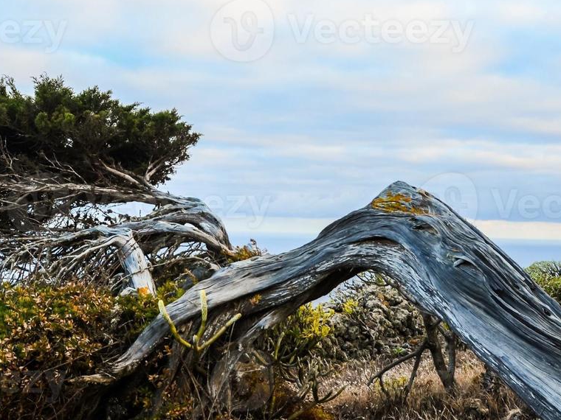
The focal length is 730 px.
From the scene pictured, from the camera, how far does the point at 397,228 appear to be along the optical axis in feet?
18.3

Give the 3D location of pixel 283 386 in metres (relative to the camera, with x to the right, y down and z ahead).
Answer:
(0.03, 1.73, 7.13)

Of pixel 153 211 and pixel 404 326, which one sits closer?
pixel 153 211

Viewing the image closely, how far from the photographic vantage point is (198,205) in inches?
401

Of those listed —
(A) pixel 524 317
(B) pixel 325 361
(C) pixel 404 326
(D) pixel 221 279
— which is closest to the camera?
(A) pixel 524 317

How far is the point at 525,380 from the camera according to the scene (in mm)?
4900

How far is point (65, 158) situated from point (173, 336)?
5.83m

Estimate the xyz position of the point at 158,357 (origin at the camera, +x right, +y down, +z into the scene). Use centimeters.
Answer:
(-99, 120, 593)

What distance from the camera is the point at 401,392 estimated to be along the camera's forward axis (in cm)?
776

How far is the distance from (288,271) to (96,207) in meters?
5.42

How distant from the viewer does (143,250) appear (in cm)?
922

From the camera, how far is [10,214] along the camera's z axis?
1045cm

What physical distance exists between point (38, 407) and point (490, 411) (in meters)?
4.03

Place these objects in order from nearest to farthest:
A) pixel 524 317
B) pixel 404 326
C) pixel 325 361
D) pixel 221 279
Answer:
pixel 524 317, pixel 221 279, pixel 325 361, pixel 404 326

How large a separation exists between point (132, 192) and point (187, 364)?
5068 mm

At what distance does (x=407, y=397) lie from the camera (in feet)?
24.6

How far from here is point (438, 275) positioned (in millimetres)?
5305

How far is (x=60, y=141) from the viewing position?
10590 mm

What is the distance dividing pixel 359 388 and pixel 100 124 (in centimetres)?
517

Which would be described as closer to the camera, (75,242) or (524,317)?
(524,317)

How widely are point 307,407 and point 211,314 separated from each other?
1803 millimetres

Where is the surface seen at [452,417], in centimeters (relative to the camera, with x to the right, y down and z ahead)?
(159, 192, 674)

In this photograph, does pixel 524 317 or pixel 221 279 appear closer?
pixel 524 317
